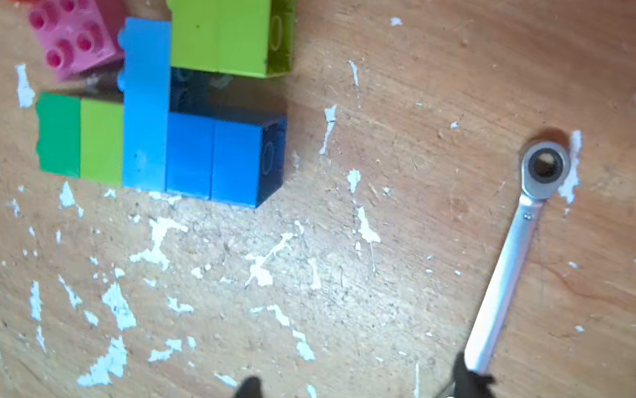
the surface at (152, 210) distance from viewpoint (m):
0.23
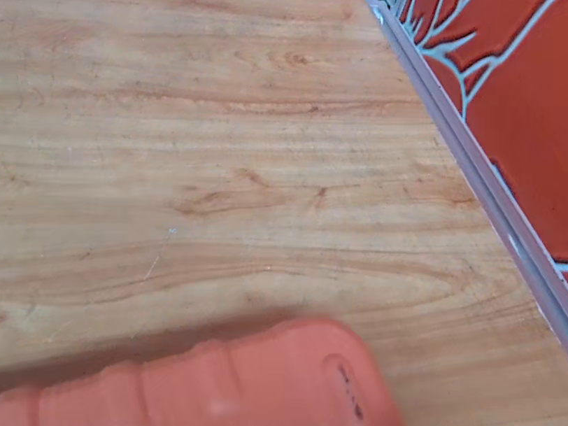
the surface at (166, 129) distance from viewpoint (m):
0.27
